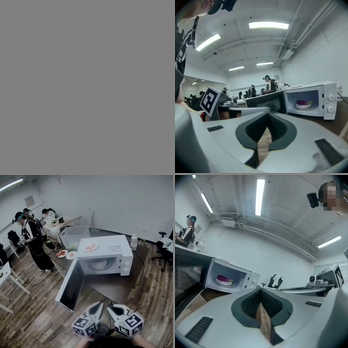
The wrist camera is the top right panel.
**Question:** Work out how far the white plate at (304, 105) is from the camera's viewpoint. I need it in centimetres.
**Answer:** ~35.8 centimetres

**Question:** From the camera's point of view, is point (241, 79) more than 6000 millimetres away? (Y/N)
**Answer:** N

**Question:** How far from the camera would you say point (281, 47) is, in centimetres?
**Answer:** ~203.2 centimetres

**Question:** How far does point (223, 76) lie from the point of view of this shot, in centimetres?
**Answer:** ~409.7 centimetres

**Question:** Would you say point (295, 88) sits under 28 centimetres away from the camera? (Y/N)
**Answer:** N

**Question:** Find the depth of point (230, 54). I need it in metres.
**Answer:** ~2.662 metres

